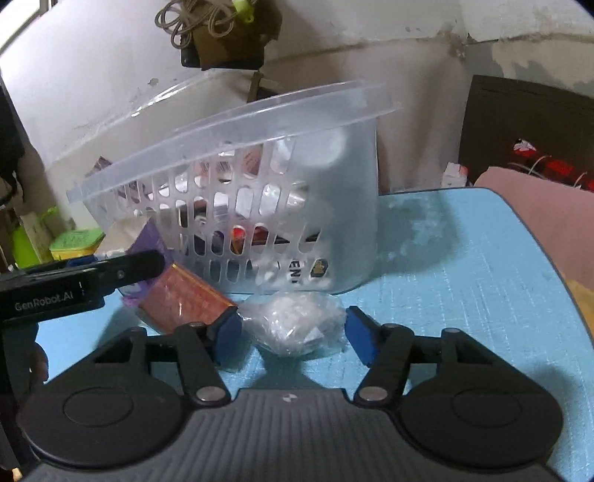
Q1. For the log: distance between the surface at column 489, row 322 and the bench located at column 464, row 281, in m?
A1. ~0.038 m.

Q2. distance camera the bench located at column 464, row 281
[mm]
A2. ~158 mm.

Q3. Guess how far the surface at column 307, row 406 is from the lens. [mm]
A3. ~53 mm.

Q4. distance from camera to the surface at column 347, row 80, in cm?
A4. ~80.0 cm.

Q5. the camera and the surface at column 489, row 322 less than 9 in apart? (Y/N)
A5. Y.

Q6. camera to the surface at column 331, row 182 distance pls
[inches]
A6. ~5.4 in.

